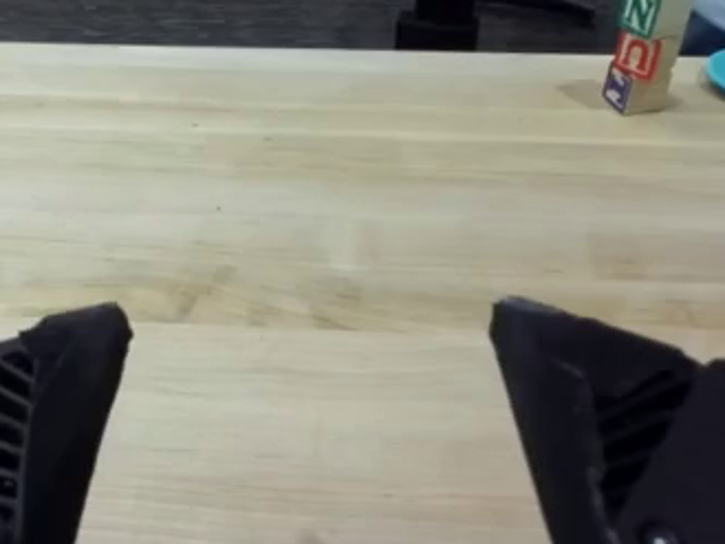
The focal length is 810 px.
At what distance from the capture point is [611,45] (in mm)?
2555

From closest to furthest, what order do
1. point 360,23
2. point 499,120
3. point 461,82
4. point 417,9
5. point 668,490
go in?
point 668,490, point 499,120, point 461,82, point 417,9, point 360,23

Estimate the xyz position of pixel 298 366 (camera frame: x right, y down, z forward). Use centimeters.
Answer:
(-3.1, 4.5, 38.1)

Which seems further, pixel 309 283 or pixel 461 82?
pixel 461 82

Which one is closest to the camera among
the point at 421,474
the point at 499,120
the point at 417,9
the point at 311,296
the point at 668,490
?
the point at 668,490

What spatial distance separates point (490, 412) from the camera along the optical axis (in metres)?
0.366

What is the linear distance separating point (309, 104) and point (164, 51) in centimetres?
14.4

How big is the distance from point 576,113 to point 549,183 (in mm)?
95

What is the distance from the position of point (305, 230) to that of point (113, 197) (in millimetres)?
121

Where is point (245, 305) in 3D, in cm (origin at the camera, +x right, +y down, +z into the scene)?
(-6.1, 1.7, 41.3)

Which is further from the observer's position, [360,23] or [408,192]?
[360,23]

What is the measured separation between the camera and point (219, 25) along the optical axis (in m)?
2.724

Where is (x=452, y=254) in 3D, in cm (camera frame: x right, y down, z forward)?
(4.9, -1.0, 45.0)

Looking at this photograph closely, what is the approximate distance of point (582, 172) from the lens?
0.516 metres

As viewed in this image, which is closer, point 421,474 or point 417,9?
point 421,474

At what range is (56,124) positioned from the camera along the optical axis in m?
0.542

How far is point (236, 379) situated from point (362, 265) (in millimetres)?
103

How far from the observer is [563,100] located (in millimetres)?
586

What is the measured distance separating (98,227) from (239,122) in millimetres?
139

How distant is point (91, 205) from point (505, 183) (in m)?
0.252

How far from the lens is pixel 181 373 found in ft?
1.232

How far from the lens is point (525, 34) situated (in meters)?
2.614

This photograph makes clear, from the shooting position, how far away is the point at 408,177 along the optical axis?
506mm
